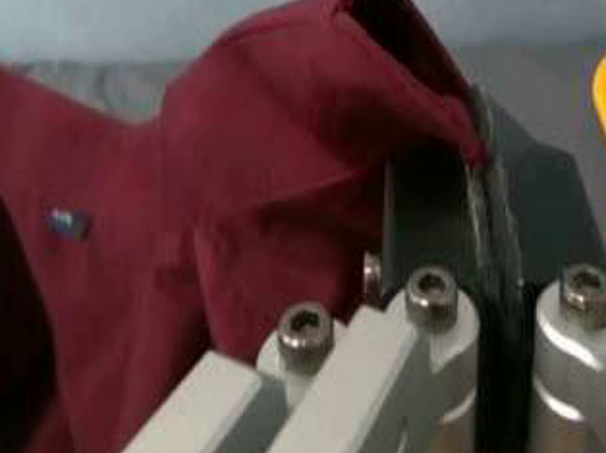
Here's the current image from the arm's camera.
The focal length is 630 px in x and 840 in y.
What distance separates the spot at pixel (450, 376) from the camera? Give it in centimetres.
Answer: 8.9
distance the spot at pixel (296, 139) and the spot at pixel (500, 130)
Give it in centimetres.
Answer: 4.6
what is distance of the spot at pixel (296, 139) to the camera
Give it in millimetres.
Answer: 141
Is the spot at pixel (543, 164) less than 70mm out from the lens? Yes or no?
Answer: no
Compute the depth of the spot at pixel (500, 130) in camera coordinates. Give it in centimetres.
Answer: 12.1
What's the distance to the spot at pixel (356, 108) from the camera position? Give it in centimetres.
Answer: 12.5
